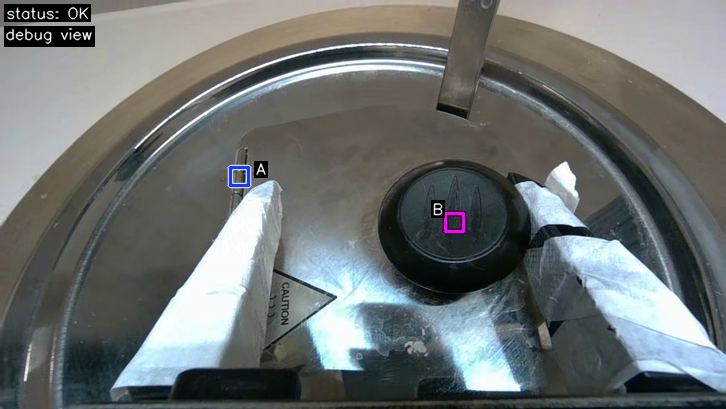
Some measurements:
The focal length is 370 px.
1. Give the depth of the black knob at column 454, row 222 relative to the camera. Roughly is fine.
About 0.10 meters.
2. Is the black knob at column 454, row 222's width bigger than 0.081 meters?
Nope.
